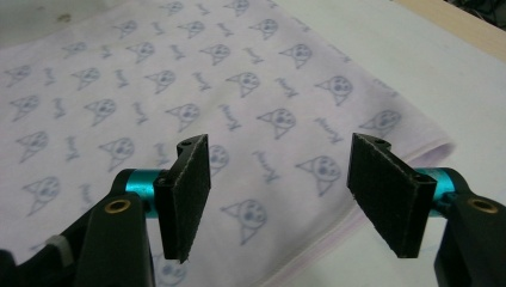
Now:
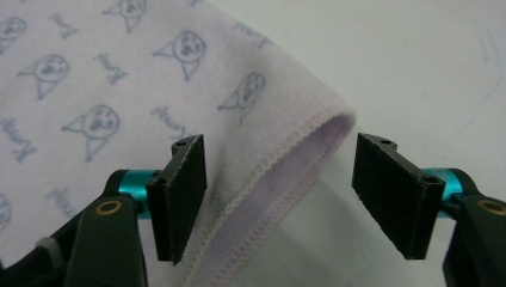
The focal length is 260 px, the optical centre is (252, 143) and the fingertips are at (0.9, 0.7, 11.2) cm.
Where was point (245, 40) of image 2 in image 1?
[381, 89]
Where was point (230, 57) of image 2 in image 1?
[369, 98]
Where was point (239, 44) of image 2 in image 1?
[376, 91]
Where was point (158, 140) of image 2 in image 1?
[319, 137]
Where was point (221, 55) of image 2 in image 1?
[362, 95]
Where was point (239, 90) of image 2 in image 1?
[375, 118]
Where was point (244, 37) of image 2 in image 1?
[380, 88]
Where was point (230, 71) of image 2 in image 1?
[369, 106]
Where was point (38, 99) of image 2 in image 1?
[241, 97]
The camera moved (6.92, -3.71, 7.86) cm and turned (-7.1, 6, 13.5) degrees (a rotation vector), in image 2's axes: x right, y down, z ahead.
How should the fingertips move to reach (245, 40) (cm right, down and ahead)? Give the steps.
Match in image 1: (381, 89)
Lens distortion: small
Corrected for the turn = (381, 89) rotated by (7.1, -6, -13.5) degrees = (334, 32)
Parallax in x = 334 − 245 = 89 px
Pixels from centre = 334 − 252 = 82 px
Depth = (focal length × move right − pixels from centre × move ahead) ÷ parallax = (260 × 6.92 − 82 × 7.86) ÷ 89 = (1799.2 − 644.52) ÷ 89 = 1154.68 ÷ 89 = 13.0 cm
Right of the camera = (x − centre x) × depth ÷ focal length = (245 − 252) × 13.0 ÷ 260 = -0.3 cm
Down from the camera = (y − centre y) × depth ÷ focal length = (40 − 143) × 13.0 ÷ 260 = -5.2 cm
From the fingertips = (right, down, depth) − fingertips = (-0.3, -5.2, 13.0) − (0.9, 0.7, 11.2) = (-1.2, -5.9, 1.8) cm
Between the fingers? no
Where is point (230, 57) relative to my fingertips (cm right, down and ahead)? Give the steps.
Match in image 1: (369, 98)
Lens distortion: small
Corrected for the turn = (369, 98) rotated by (7.1, -6, -13.5) degrees = (324, 43)
Parallax in x = 324 − 230 = 94 px
Pixels from centre = 324 − 252 = 72 px
Depth = (focal length × move right − pixels from centre × move ahead) ÷ parallax = (260 × 6.92 − 72 × 7.86) ÷ 94 = (1799.2 − 565.92) ÷ 94 = 1233.28 ÷ 94 = 13.1 cm
Right of the camera = (x − centre x) × depth ÷ focal length = (230 − 252) × 13.1 ÷ 260 = -1.1 cm
Down from the camera = (y − centre y) × depth ÷ focal length = (57 − 143) × 13.1 ÷ 260 = -4.3 cm
From the fingertips = (right, down, depth) − fingertips = (-1.1, -4.3, 13.1) − (0.9, 0.7, 11.2) = (-2.0, -5.0, 1.9) cm
Between the fingers? no
